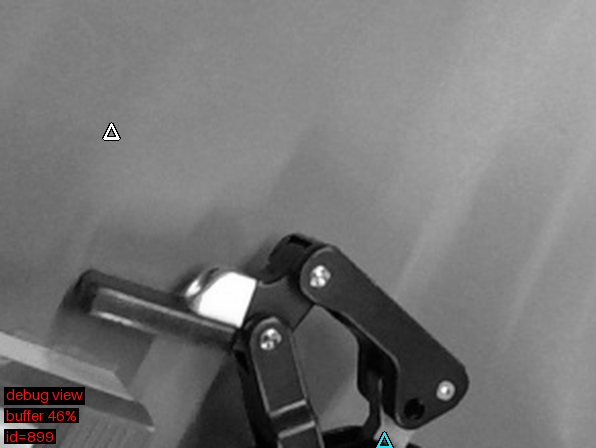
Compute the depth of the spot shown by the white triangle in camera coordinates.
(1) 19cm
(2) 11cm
(1)

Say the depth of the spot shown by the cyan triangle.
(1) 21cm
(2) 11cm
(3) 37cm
(1)

